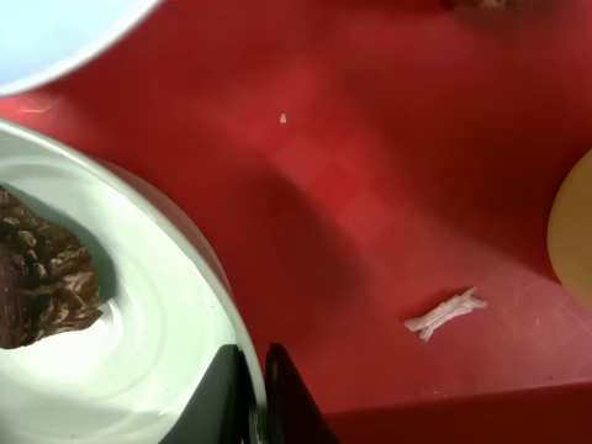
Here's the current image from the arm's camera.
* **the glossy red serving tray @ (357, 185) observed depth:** 11.2 cm
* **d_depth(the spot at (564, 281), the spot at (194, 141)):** 2.3 cm
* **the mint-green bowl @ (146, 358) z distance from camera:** 11.7 cm
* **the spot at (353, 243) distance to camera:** 11.7 cm
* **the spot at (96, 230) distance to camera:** 10.3 cm
